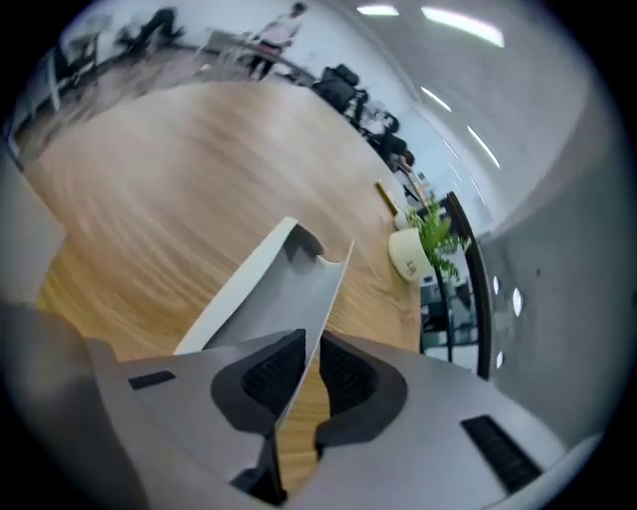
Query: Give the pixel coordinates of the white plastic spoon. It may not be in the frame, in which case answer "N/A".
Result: N/A
